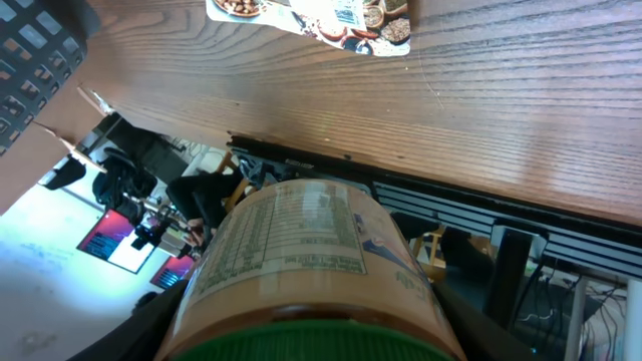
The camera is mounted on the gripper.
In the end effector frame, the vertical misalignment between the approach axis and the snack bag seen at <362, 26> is 7 cm up.
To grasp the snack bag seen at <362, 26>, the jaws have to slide right.
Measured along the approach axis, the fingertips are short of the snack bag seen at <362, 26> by 14 cm.
